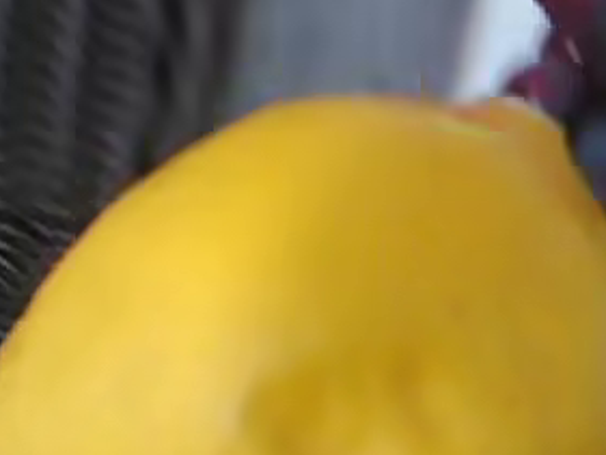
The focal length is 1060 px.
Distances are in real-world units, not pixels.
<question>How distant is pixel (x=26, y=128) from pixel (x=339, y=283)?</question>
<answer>0.216 meters</answer>
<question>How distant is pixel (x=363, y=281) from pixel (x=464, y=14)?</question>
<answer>0.184 meters</answer>
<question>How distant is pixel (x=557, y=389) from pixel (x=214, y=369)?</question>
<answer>0.028 meters</answer>
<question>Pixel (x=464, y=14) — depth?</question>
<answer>0.254 meters</answer>
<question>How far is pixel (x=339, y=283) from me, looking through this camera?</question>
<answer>0.080 meters</answer>
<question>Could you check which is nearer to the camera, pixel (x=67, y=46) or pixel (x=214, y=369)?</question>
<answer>pixel (x=214, y=369)</answer>
